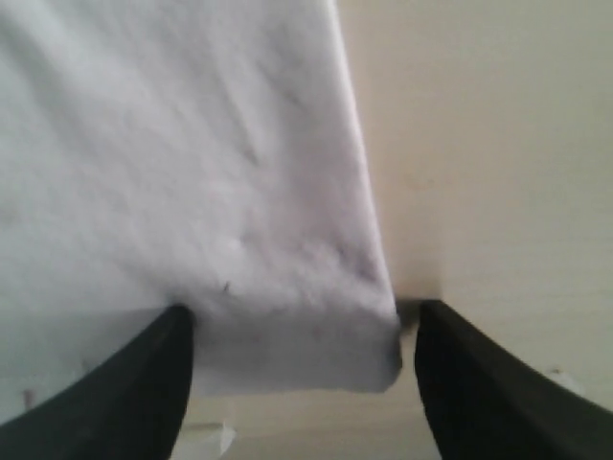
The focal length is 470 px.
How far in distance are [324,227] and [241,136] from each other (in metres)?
0.029

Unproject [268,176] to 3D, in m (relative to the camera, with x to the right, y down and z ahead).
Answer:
(-0.007, -0.007, 0.099)

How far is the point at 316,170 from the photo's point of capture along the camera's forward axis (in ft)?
0.321

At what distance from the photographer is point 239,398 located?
147 millimetres

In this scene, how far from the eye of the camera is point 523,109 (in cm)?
9.1

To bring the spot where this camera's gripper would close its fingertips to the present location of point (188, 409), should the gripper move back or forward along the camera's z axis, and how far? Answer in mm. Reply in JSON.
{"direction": "forward", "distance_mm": 31}

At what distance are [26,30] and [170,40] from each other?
0.024 meters

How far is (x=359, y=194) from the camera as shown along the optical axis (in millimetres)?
102

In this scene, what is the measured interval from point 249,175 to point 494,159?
51mm

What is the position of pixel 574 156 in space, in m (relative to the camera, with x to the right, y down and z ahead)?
(0.055, -0.010, 0.097)

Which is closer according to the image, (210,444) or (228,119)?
(228,119)

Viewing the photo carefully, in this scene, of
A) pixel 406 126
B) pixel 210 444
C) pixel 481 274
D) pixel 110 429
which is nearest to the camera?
pixel 110 429

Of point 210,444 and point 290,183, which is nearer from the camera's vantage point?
point 290,183

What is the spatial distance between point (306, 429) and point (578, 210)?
0.109 metres

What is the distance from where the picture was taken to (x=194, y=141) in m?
0.093

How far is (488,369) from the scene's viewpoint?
3.29 inches

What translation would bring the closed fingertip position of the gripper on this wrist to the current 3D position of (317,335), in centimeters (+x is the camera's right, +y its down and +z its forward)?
(0.2, 0.1, 0.8)

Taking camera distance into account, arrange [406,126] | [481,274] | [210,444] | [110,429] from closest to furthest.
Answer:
[110,429] → [406,126] → [481,274] → [210,444]

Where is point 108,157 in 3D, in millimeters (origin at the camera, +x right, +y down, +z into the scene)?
(-39, -10, 95)

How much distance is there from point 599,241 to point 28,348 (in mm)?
147

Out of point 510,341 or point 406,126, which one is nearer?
point 406,126

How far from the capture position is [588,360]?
0.137 meters

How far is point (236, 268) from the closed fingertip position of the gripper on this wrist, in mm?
27

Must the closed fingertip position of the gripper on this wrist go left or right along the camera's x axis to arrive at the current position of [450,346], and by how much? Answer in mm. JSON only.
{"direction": "right", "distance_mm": 28}

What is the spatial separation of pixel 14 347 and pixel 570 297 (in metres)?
0.147

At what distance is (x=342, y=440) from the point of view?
6.40 inches

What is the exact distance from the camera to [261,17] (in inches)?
3.14
